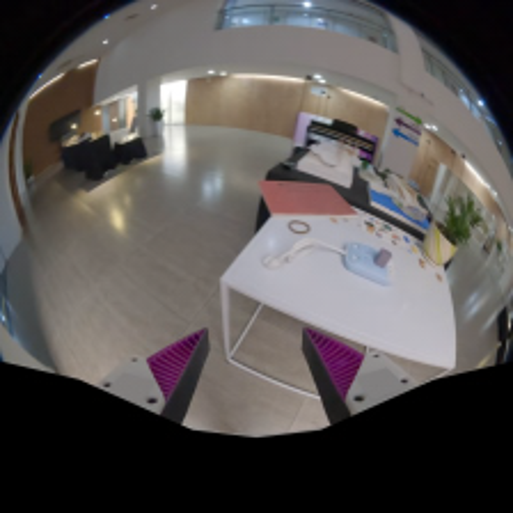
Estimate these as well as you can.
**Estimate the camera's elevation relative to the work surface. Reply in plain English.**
It's 38.8 centimetres up.

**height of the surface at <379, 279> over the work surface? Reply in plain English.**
Its height is 1.6 centimetres.

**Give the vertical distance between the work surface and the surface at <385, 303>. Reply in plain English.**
Its height is 0.0 centimetres.

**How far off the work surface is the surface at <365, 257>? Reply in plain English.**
Its height is 3.5 centimetres.

